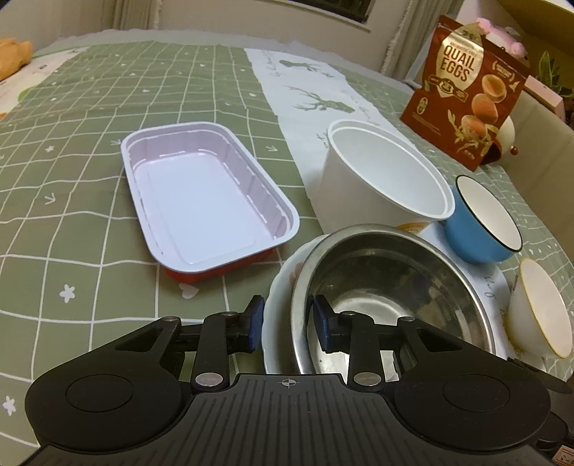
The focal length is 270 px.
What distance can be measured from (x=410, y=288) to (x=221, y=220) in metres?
0.17

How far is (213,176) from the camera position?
0.26 m

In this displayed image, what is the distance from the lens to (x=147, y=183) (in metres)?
0.23

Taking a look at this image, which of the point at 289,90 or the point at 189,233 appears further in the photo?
the point at 289,90

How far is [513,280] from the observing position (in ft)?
1.01

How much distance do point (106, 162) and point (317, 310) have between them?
10.28 inches

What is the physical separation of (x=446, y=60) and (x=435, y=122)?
177 millimetres

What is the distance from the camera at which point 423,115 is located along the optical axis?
0.57 meters

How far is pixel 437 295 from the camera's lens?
187mm

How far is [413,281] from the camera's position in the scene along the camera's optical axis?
0.20 m

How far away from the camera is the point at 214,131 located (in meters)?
0.27

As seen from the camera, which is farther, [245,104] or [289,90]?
[289,90]

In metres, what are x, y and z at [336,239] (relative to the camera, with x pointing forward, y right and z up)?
(0.166, 0.030, -0.002)

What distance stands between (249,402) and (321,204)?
21.6cm

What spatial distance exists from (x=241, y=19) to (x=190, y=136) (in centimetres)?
192.6

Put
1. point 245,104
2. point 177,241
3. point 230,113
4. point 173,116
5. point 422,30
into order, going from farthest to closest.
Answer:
point 422,30
point 245,104
point 230,113
point 173,116
point 177,241

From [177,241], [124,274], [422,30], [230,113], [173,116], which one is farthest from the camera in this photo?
[422,30]

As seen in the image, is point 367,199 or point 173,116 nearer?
point 367,199

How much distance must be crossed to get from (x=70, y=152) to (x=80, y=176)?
5.8 cm

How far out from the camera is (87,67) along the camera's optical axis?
40.3cm

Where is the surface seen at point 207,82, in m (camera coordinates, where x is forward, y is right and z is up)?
(0.435, -0.153, 0.294)

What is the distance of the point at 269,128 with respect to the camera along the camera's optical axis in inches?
14.20

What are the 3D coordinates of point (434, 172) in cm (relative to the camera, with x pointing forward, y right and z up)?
(27.0, 16.9, 7.4)
